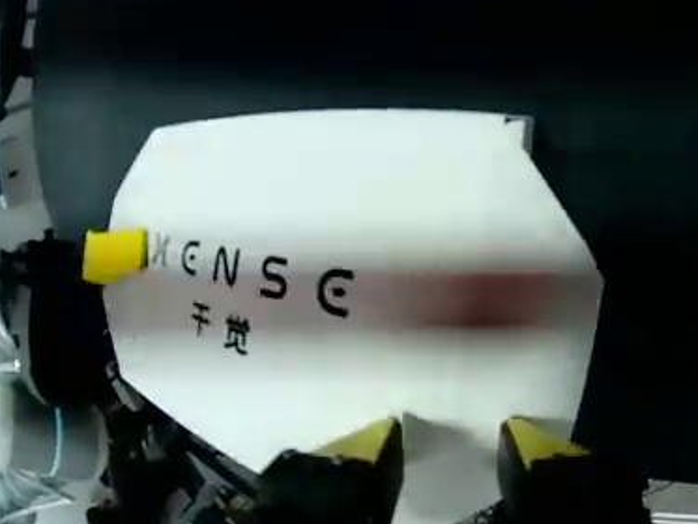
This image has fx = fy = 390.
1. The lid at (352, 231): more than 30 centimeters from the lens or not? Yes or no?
No.
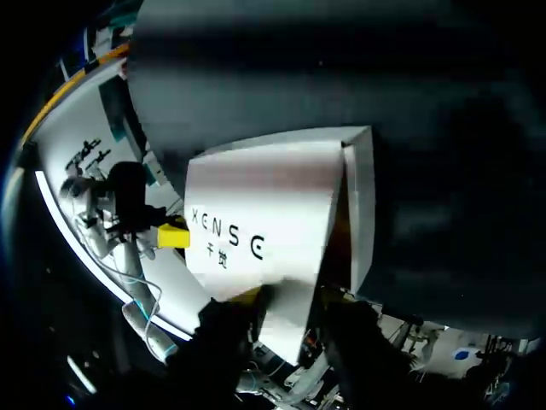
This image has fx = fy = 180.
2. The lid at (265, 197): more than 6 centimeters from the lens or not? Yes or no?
Yes.
